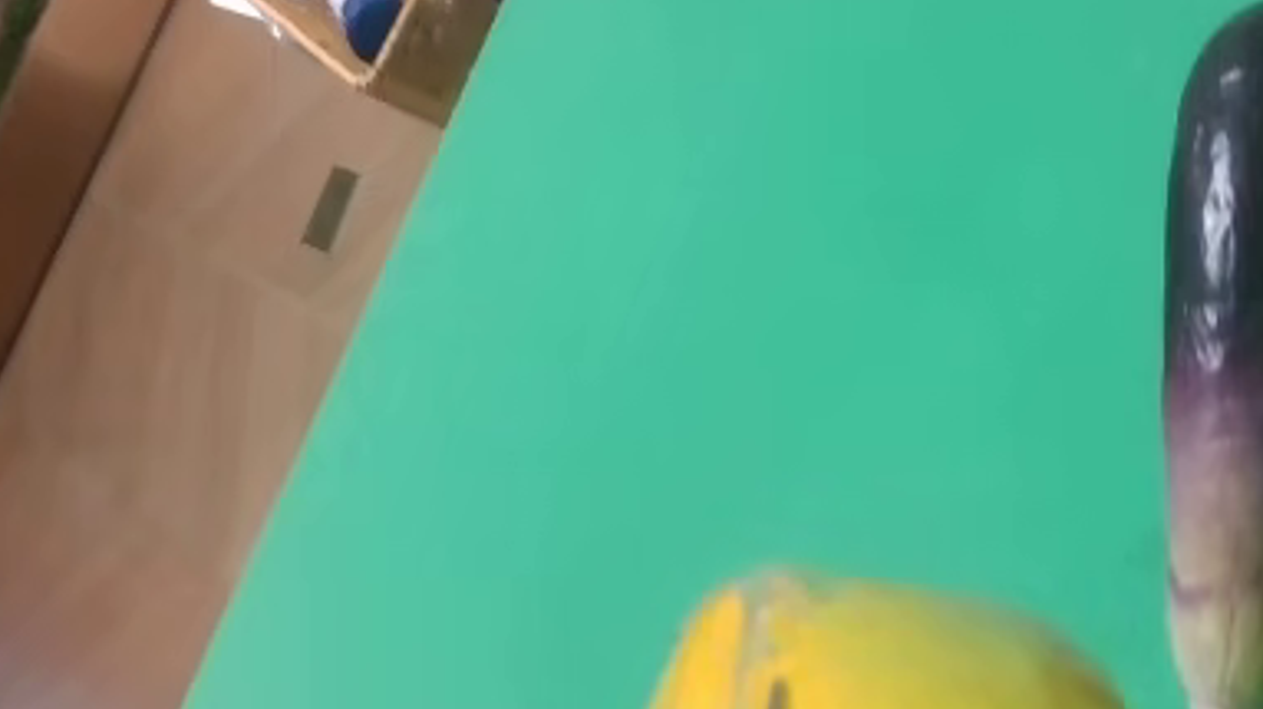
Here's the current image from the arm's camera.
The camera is 331 mm above the table.
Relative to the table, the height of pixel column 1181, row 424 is 30 mm.
